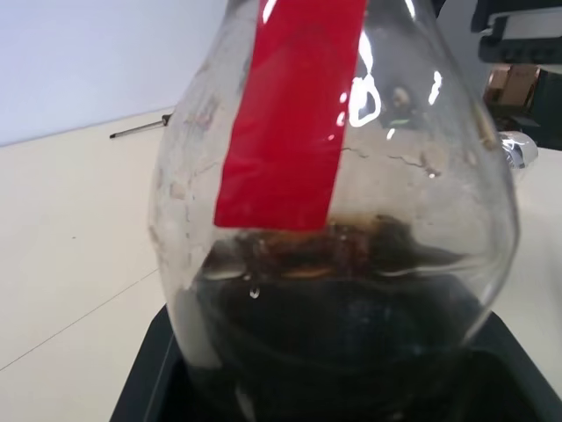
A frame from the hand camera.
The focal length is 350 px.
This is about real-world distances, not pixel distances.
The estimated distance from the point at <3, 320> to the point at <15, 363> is 4.2 centimetres.
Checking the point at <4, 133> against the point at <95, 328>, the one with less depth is the point at <95, 328>.
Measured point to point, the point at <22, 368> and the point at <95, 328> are 4.0 centimetres apart.
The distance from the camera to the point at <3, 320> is 22.2 centimetres.
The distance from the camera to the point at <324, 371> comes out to 6.8 centimetres.
